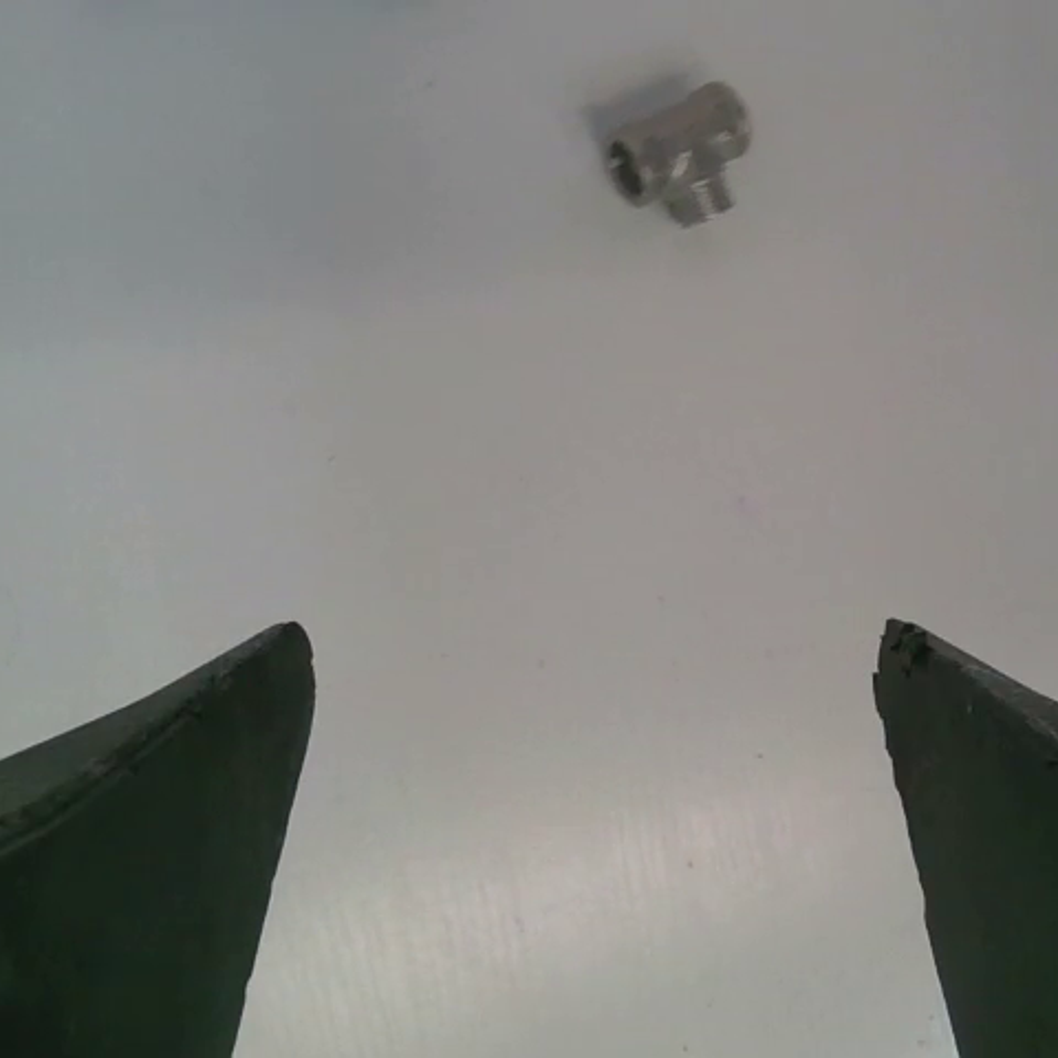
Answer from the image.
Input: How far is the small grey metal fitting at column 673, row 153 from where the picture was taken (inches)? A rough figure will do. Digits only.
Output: 12
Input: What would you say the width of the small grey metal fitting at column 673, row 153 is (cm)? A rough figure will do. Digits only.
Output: 5
